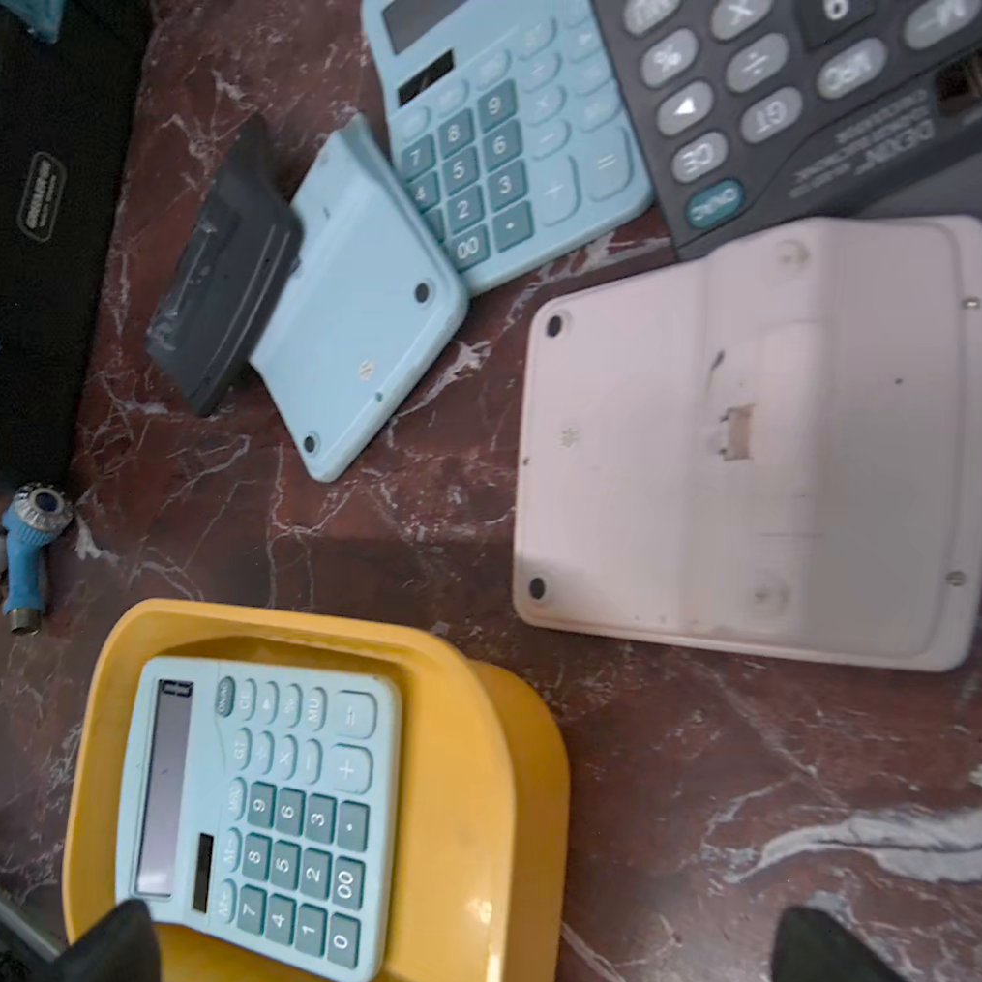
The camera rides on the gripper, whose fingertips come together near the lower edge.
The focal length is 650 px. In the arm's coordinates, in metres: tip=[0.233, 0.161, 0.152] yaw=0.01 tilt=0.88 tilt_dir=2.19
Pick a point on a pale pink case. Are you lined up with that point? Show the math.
Pale pink case: pixel (762, 401)
Going straight down, the gripper lands at: (717, 826)
Error right in the picture ~ 0.031 m
Error up in the picture ~ 0.114 m
Picture right, in the arm's axes = (cos(yaw), sin(yaw)) = (cos(0.01), sin(0.01)) = (1.000, 0.010)
Picture up, in the arm's axes = (-sin(yaw), cos(yaw)) = (-0.010, 1.000)
Move = error right * picture right + error up * picture up = 0.031 * (1.000, 0.010) + 0.114 * (-0.010, 1.000) = (0.030, 0.114) m
Target = tip + move = (0.233, 0.161) + (0.030, 0.114) = (0.263, 0.275) m
Length of the move = sqrt(0.030**2 + 0.114**2) = 0.118 m
Lined up (within 0.02 m)? 0.118 >= 0.02, so no
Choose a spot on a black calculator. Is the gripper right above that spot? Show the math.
Black calculator: pixel (801, 106)
Going straight down, the gripper lands at: (717, 826)
Error right in the picture ~ 0.049 m
Error up in the picture ~ 0.199 m
Picture right, in the arm's axes = (cos(yaw), sin(yaw)) = (cos(0.01), sin(0.01)) = (1.000, 0.010)
Picture up, in the arm's axes = (-sin(yaw), cos(yaw)) = (-0.010, 1.000)
Move = error right * picture right + error up * picture up = 0.049 * (1.000, 0.010) + 0.199 * (-0.010, 1.000) = (0.047, 0.199) m
Target = tip + move = (0.233, 0.161) + (0.047, 0.199) = (0.280, 0.360) m
Length of the move = sqrt(0.047**2 + 0.199**2) = 0.204 m
Lined up (within 0.02 m)? 0.204 >= 0.02, so no
